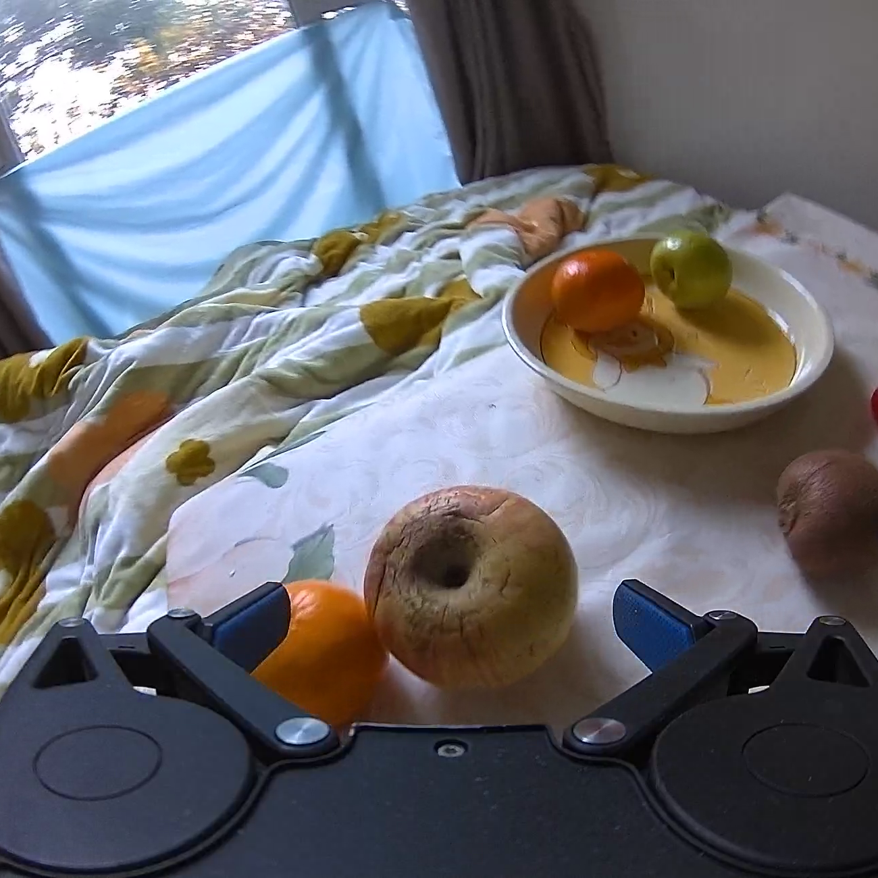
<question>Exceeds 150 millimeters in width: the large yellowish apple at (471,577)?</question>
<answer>No</answer>
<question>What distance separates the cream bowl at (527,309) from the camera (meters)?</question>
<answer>From the lens, the cream bowl at (527,309) is about 0.294 meters away.</answer>
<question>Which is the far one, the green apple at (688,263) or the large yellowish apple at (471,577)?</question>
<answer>Of the green apple at (688,263) and the large yellowish apple at (471,577), the one sitting further away is the green apple.</answer>
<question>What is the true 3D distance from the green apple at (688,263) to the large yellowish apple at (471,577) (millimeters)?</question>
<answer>The distance separating the green apple at (688,263) and the large yellowish apple at (471,577) is roughly 232 millimeters.</answer>
